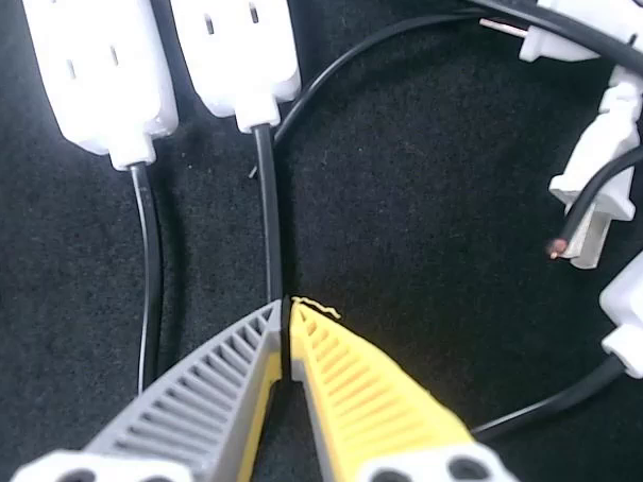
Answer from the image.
### Give me the range from the camera to the paired sockets at (240, 45). (in mm) Digits only.
124

### Report the depth value at pixel (623, 200). (in mm) Digits only.
122

### pixel (166, 130) further than 70mm from cam
(yes/no)
yes

### Can you measure pixel (438, 196) to the paired sockets at (240, 45)? (in mm) Digits only.
67

### Please give distance of pixel (166, 130) from pixel (623, 200). (in mm) Digits only.
119

### distance from camera to pixel (584, 459)? (in mm) Digits only.
131

